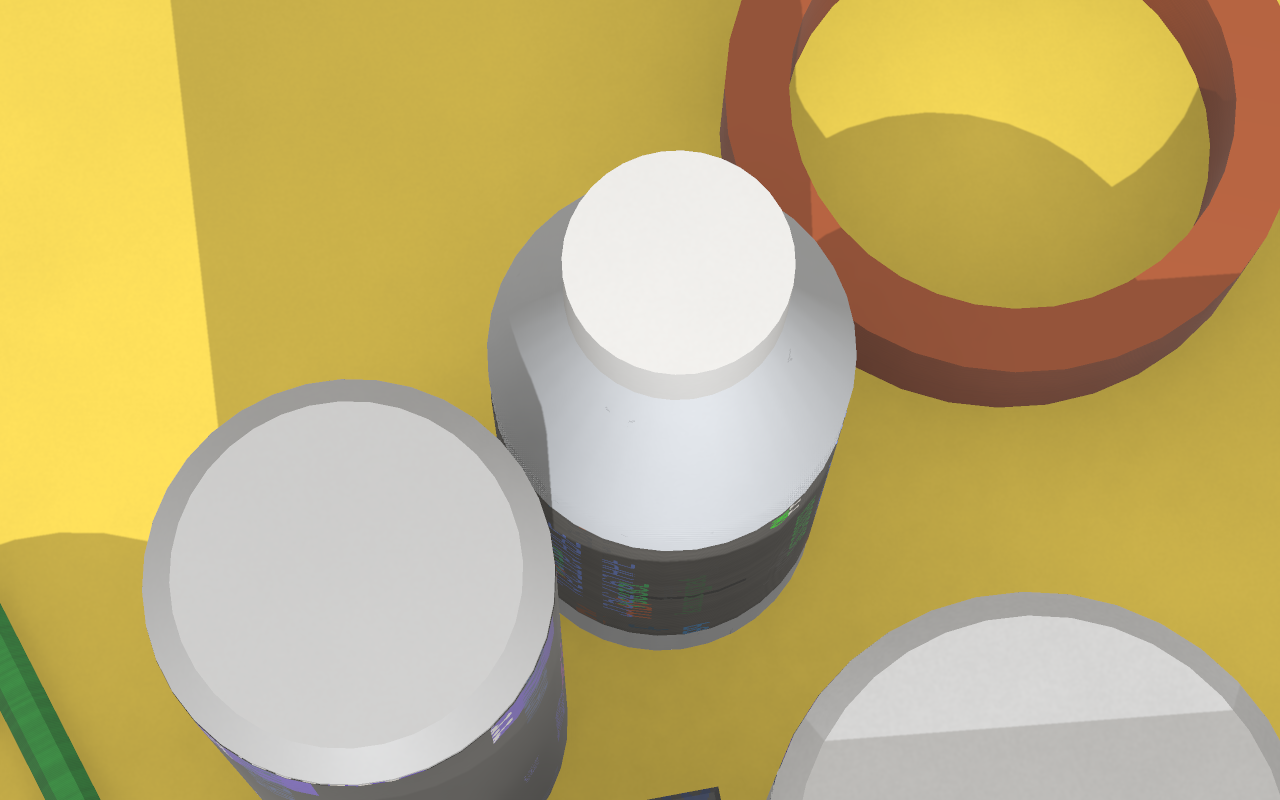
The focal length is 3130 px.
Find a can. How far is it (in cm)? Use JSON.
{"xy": [362, 601], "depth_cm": 39.7}
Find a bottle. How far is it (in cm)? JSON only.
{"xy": [672, 395], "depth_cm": 40.7}
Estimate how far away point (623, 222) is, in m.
0.402
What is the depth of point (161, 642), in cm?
39.8
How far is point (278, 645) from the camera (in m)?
0.395
